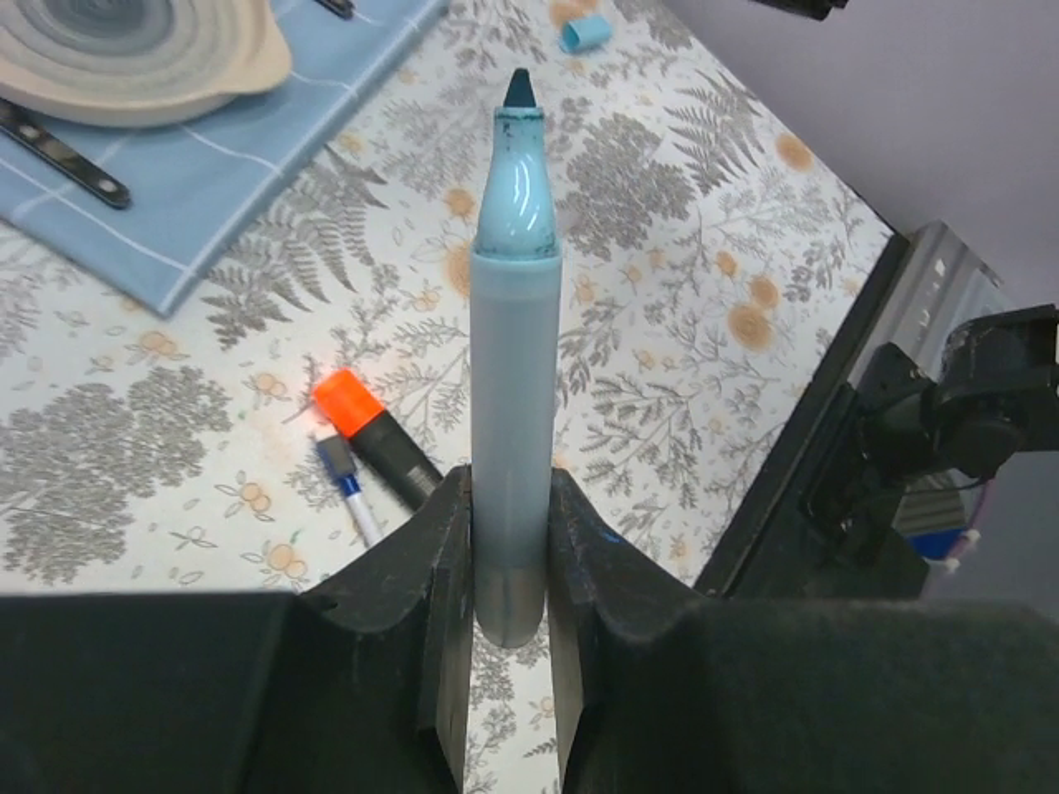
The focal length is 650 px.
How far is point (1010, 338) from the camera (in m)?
0.391
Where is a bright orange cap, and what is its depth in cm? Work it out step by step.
Location: (343, 397)
Opposite edges: (327, 377), (365, 424)
Span in pixels = sqrt((365 - 327)**2 + (424 - 377)**2) = 60 px
Physical span ~ 3.3 cm
Distance from the camera = focal length * physical span / span in pixels = 650 * 3.3 / 60 = 35.8 cm
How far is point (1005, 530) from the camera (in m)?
0.532
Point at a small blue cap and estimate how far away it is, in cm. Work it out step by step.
Location: (586, 33)
Opposite edges: (561, 41), (610, 25)
Span in pixels = sqrt((610 - 561)**2 + (41 - 25)**2) = 52 px
Physical span ~ 4.4 cm
Distance from the camera = focal length * physical span / span in pixels = 650 * 4.4 / 52 = 55.0 cm
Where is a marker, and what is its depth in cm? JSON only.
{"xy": [517, 260], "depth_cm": 9.4}
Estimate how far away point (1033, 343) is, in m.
0.380
